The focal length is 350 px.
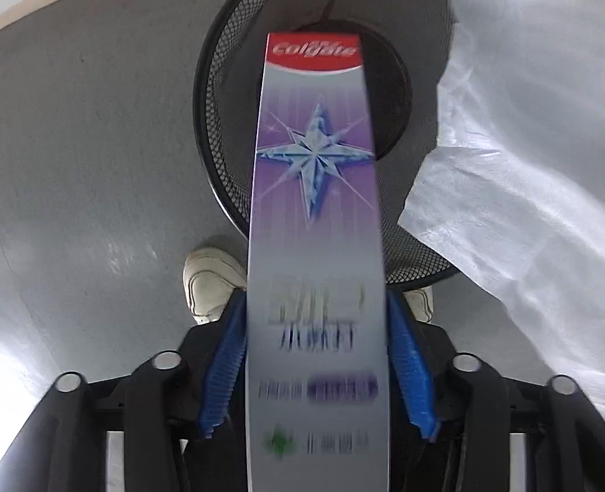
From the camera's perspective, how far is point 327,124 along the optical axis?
0.424 ft

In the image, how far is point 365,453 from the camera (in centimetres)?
9.3

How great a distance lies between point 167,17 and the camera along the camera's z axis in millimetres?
337

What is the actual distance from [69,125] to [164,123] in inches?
6.19

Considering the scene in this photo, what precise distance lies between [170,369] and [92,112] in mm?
458

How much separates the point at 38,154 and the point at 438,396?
57.8cm

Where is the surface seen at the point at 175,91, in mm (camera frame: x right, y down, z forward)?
(-163, -193, 386)

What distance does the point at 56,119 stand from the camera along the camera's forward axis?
0.38 meters

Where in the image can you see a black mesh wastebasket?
[221,79]

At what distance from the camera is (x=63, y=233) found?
466 millimetres

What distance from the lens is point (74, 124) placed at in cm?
39.1

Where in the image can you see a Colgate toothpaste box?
(316, 191)

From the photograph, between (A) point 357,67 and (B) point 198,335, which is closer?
(B) point 198,335

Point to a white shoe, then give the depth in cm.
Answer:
[210, 281], 47.7 cm

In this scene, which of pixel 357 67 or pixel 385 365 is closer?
pixel 385 365

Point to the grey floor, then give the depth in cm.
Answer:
[30, 180], 42.1 cm

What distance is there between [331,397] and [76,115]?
19.34 inches

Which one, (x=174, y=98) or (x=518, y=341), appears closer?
(x=174, y=98)

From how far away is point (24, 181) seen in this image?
42.1cm

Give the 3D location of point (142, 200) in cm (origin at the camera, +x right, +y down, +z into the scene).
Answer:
(-22.9, -6.0, 45.3)

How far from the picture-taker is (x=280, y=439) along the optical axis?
0.09 meters
